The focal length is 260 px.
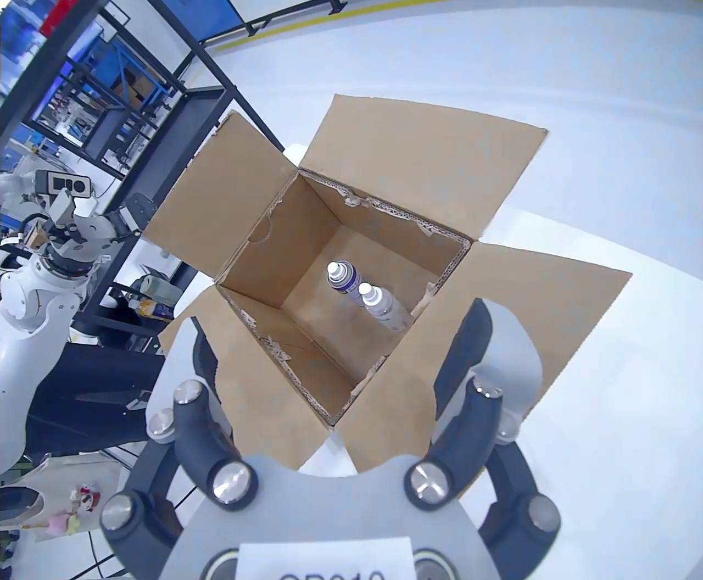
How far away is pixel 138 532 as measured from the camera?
57mm

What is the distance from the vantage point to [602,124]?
0.99 metres

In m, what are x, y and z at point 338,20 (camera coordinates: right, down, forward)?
(-0.027, -2.449, 2.258)

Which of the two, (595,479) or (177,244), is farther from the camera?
(177,244)

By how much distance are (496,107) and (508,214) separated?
1.23 m

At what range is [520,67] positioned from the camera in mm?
1252

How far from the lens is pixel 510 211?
1.328 feet

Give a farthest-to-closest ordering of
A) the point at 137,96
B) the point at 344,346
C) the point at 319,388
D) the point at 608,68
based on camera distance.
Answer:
the point at 137,96, the point at 608,68, the point at 344,346, the point at 319,388

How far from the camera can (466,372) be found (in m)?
0.08

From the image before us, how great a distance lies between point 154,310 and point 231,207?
596 mm

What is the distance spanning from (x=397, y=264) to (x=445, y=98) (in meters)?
1.44

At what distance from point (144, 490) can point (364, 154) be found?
0.39m

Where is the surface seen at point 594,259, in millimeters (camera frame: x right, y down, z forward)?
(338, -39, 334)

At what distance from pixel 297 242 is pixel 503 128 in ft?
1.17

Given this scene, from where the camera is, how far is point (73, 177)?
0.38 m

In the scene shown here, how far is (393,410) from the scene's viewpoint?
0.23m

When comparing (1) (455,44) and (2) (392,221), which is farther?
(1) (455,44)

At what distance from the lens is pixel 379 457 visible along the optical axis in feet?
0.76

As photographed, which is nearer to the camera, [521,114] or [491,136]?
[491,136]

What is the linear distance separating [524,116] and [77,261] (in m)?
1.64

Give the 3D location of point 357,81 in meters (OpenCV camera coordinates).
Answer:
(0.109, -1.432, 1.776)

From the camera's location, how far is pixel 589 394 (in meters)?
0.29

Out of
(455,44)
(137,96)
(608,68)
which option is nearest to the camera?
(608,68)
